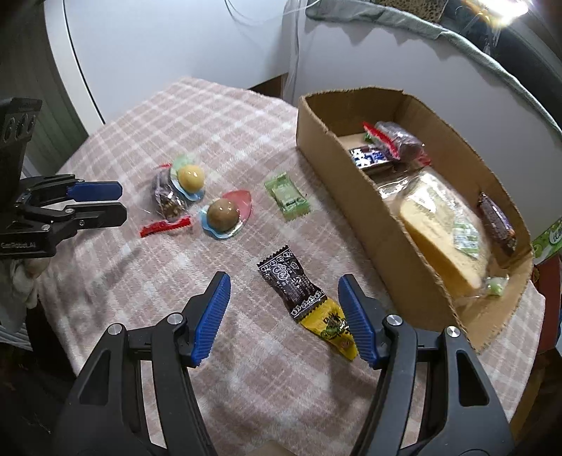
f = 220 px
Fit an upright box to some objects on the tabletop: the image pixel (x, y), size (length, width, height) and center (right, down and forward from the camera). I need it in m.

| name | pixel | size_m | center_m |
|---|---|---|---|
| brown round candy | [223, 214] | [0.026, 0.024, 0.015] | [-0.047, -0.009, 0.176] |
| yellow round candy | [191, 178] | [0.024, 0.023, 0.022] | [-0.083, -0.043, 0.190] |

